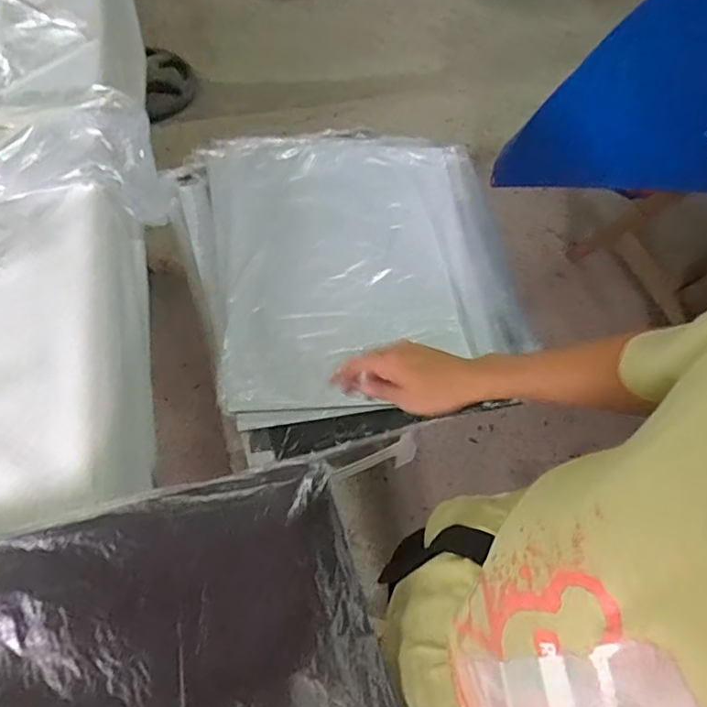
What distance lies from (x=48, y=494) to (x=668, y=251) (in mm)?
1478

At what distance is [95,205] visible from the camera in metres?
0.633

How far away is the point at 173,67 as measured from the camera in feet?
6.213

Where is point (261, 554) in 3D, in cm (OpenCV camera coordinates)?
(-7.4, 15.9, 45.7)

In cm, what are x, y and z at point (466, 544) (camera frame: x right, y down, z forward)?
(8.4, 14.3, 43.9)

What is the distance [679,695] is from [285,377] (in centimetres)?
61.8

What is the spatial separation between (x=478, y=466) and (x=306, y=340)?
0.729m

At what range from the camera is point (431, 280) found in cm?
86.8

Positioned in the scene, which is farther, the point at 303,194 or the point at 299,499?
the point at 303,194

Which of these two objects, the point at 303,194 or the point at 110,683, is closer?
the point at 110,683

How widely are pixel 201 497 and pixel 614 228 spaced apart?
1.432 meters

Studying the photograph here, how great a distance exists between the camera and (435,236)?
90.6 cm

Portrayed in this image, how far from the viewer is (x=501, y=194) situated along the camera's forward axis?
1.635m

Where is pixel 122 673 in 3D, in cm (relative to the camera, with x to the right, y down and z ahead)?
(-16.2, 22.4, 40.1)

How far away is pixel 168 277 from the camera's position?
1.471 meters

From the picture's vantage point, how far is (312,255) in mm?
885

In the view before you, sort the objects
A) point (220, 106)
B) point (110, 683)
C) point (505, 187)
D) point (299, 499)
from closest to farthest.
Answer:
point (110, 683), point (299, 499), point (505, 187), point (220, 106)

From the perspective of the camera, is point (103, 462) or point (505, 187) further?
point (505, 187)

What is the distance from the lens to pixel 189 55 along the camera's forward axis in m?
2.074

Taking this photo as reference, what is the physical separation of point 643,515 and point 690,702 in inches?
2.35

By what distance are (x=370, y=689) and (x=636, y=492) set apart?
0.869 feet

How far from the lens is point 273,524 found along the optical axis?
18.55 inches

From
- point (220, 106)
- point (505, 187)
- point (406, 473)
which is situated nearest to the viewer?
point (406, 473)
